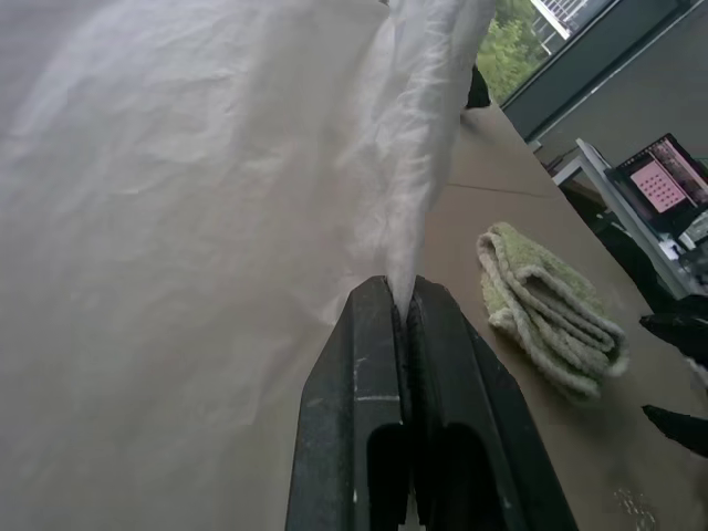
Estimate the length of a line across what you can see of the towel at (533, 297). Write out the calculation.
True size ≈ 15.3 cm
Opposite edges: (478, 244), (615, 376)
Size in the image = √((615 - 478)² + (376 - 244)²) = 190 px
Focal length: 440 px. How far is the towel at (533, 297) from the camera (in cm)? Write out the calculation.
Distance from the camera = focal length · true size / size in the image = 440 · 15.3 / 190 = 35.4 cm
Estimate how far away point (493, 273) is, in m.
0.36
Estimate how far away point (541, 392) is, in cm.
32.9
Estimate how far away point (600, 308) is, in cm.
39.7
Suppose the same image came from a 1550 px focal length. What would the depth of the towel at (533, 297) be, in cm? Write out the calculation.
Distance from the camera = focal length · true size / size in the image = 1550 · 15.3 / 190 = 124.8 cm
